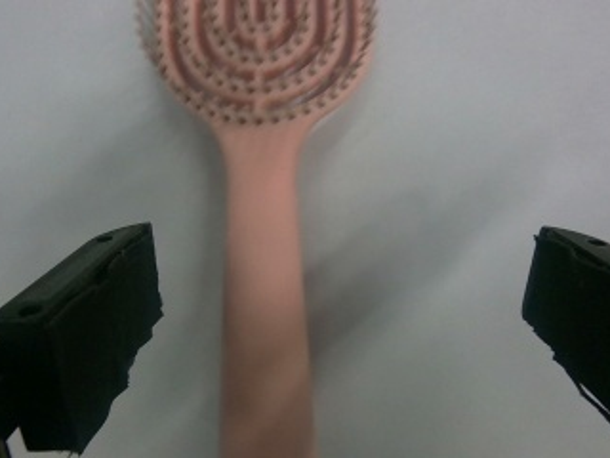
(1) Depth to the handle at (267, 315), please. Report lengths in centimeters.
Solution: 11.9 cm
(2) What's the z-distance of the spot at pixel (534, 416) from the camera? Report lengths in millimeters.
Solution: 147 mm
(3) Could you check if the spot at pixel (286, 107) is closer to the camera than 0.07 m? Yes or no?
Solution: no
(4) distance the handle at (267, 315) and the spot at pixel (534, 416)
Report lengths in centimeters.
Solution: 10.6 cm
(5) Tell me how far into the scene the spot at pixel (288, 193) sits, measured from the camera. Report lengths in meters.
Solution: 0.123 m
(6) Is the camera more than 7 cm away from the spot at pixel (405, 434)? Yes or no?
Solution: yes
